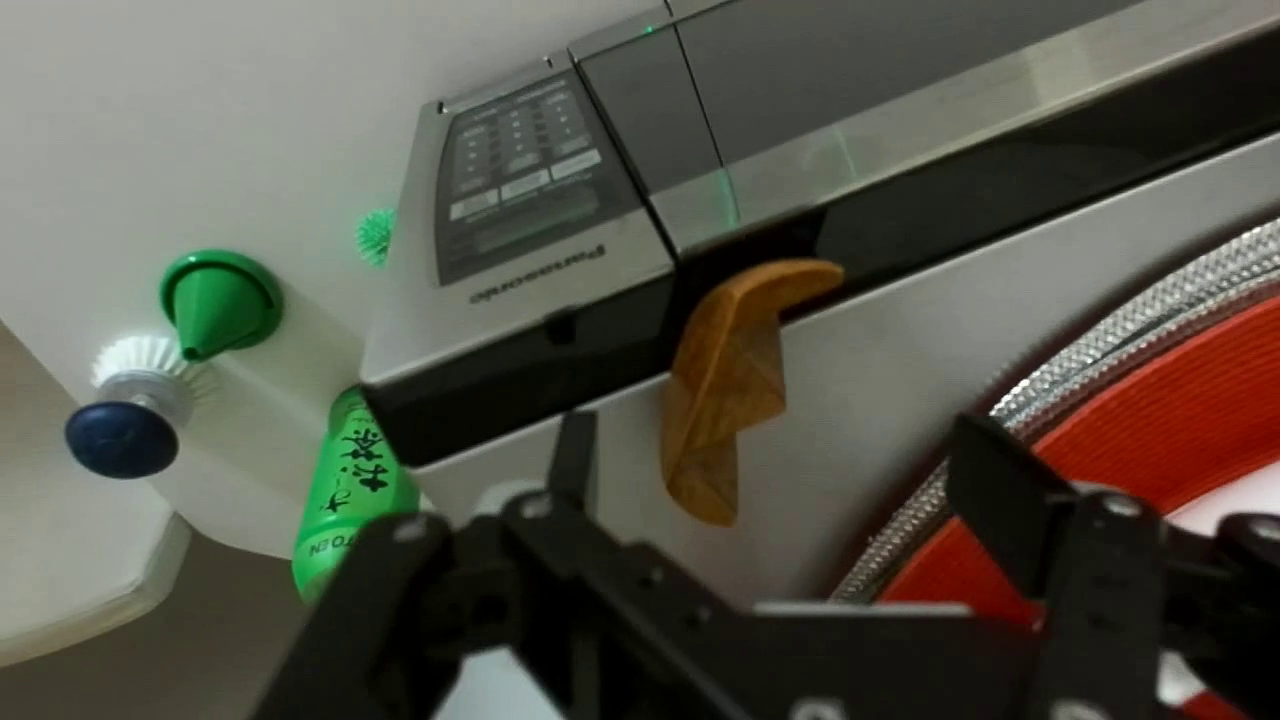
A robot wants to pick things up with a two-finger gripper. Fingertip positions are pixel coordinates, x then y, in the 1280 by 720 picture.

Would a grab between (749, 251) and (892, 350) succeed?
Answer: No

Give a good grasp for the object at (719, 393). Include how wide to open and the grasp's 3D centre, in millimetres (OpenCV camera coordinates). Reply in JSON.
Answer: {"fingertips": [[638, 349], [799, 398]], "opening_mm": 49, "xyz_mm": [21, 3, 196]}

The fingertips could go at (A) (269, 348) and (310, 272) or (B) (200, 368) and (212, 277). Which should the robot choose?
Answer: B

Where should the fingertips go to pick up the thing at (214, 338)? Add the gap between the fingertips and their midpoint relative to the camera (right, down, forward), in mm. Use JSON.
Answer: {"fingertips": [[155, 300], [246, 367]], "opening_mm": 62, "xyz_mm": [-267, -17, 446]}

